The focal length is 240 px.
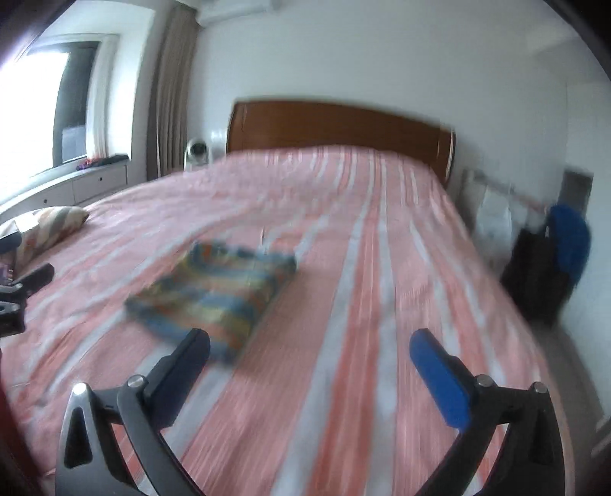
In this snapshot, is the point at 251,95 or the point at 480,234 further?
the point at 251,95

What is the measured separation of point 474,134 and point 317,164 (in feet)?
4.234

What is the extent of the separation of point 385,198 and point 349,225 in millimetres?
554

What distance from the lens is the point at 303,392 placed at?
0.223 metres

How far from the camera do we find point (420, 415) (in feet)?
0.664

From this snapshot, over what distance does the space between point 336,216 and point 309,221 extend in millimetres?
118

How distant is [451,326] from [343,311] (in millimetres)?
188

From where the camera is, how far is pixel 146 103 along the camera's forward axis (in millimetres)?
1519

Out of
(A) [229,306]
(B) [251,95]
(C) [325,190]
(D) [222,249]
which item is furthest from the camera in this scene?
(B) [251,95]

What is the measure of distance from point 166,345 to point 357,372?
232 millimetres

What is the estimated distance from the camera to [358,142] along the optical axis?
148.4 cm

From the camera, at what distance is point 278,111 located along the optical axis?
157.1cm

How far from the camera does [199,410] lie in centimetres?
18.4

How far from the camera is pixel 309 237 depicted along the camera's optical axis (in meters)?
0.578

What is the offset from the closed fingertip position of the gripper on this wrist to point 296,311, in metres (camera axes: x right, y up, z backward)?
(-0.016, -0.034, -0.207)

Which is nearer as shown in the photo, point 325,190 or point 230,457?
point 230,457

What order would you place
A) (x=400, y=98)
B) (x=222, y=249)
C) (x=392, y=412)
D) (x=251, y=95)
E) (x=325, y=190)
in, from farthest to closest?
(x=251, y=95) → (x=400, y=98) → (x=325, y=190) → (x=222, y=249) → (x=392, y=412)

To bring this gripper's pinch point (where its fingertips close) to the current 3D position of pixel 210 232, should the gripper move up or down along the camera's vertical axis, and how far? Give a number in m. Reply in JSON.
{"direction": "up", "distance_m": 0.108}

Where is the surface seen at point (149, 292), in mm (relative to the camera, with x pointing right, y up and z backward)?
(-243, -45, -307)

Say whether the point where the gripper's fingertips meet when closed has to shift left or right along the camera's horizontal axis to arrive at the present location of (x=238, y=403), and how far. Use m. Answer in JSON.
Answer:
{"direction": "left", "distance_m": 0.069}

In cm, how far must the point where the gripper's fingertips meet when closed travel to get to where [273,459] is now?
14.4

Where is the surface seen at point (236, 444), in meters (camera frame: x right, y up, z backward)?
(-0.064, -0.165, -0.162)

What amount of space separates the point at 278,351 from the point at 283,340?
0.020 m

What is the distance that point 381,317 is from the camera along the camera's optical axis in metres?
0.344

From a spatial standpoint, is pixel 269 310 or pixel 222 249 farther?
pixel 222 249

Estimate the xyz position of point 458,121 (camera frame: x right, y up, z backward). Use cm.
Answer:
(115.4, 107.4, -129.4)

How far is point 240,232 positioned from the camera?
551mm
